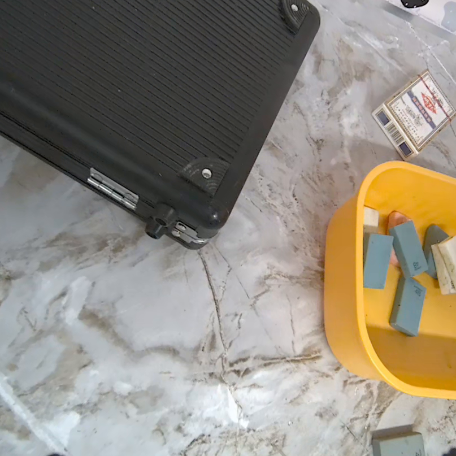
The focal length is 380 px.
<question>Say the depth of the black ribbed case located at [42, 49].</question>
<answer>8.5 inches</answer>
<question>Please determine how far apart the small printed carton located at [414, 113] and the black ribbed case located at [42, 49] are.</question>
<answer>13.0 inches</answer>
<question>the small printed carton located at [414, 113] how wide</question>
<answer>2.2 inches</answer>
